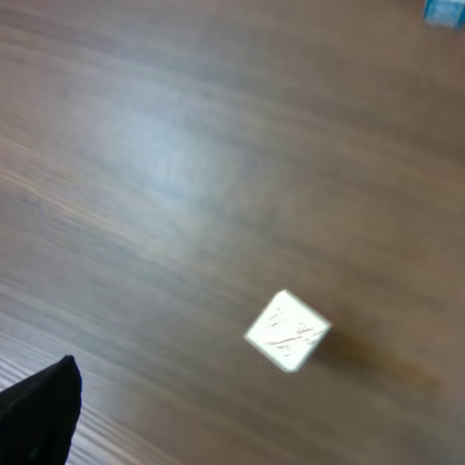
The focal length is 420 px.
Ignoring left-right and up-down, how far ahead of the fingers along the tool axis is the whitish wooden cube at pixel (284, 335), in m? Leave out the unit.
0.096
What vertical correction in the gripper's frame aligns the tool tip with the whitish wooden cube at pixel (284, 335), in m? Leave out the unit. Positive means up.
-0.062
